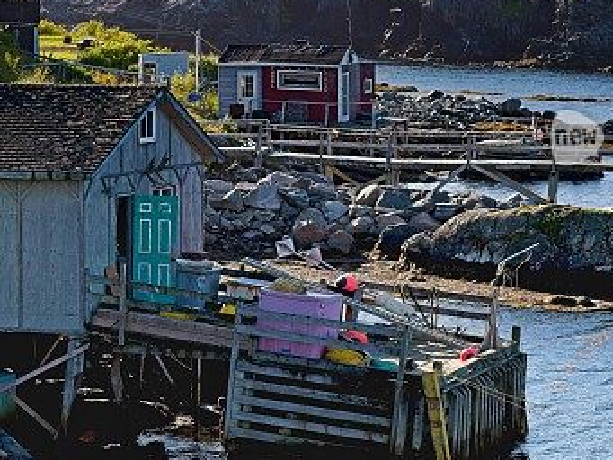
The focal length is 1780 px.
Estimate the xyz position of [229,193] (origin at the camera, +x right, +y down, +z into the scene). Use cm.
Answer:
(-268, -127, 6165)

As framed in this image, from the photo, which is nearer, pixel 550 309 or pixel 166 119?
pixel 166 119

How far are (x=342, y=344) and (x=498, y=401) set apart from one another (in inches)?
174

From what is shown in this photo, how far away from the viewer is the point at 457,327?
37610 mm

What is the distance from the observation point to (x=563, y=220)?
2151 inches

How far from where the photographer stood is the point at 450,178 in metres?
68.0

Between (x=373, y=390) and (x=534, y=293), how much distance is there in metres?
20.3

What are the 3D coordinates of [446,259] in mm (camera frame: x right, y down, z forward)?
(4328, 909, 55423)

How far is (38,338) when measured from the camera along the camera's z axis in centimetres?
3606

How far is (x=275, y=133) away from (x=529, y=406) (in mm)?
37668

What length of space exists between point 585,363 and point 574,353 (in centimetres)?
113

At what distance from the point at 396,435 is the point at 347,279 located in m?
4.63

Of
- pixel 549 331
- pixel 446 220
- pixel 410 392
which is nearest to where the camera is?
pixel 410 392

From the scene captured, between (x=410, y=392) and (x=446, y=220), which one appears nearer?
(x=410, y=392)

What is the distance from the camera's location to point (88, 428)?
35008 mm

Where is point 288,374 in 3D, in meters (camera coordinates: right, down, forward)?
(-0.33, 2.62, 32.51)

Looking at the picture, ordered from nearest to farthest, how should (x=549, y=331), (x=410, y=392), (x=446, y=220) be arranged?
1. (x=410, y=392)
2. (x=549, y=331)
3. (x=446, y=220)

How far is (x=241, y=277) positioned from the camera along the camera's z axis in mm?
37706

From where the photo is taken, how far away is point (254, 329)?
32.5 meters

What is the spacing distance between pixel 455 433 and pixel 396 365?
1.64m

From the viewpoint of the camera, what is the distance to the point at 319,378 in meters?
32.4

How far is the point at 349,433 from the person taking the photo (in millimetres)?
32157

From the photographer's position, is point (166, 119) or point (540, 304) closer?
point (166, 119)
